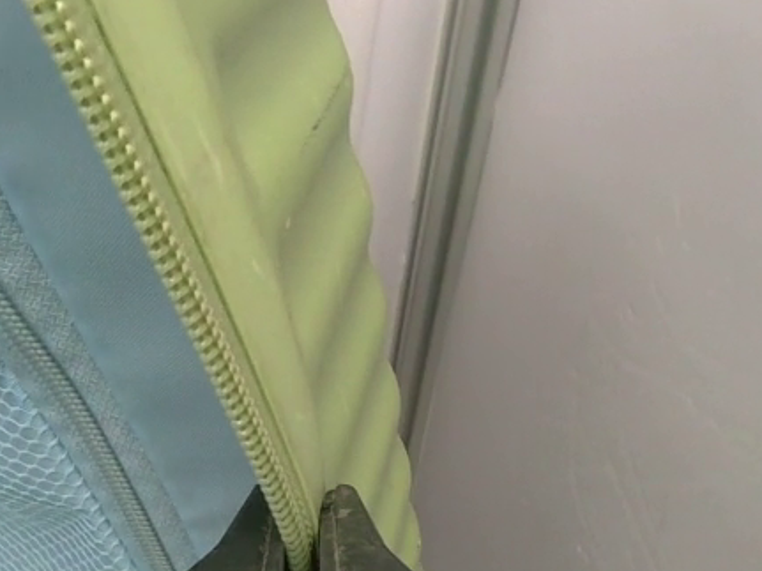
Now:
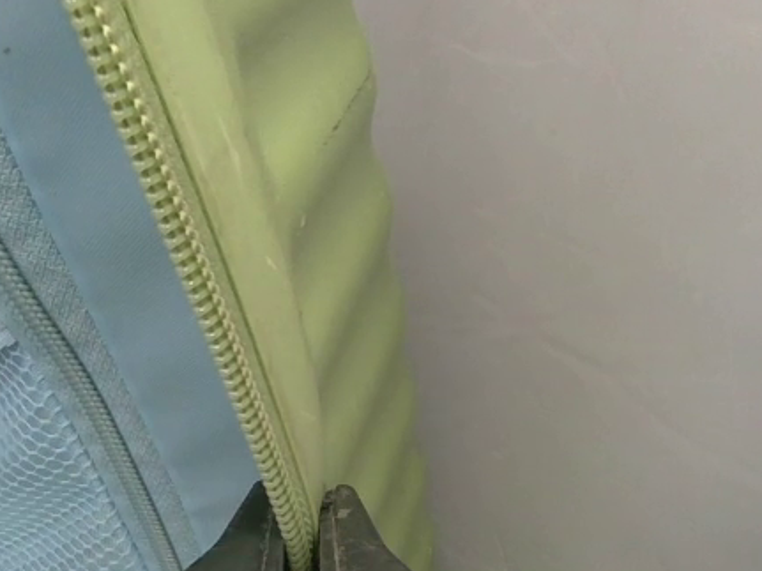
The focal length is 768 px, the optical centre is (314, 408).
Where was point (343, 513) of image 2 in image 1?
on the gripper
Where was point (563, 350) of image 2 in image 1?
out of view
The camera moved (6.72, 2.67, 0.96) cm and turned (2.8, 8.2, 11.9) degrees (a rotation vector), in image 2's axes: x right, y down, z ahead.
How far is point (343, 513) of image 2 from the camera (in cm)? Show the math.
Match in image 1: it moves with the camera, so can't triangulate
Depth by eye ≈ 12.0 cm
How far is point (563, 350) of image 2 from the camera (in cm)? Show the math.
Match in image 1: out of view, so can't triangulate
Depth by eye ≈ 19.5 cm
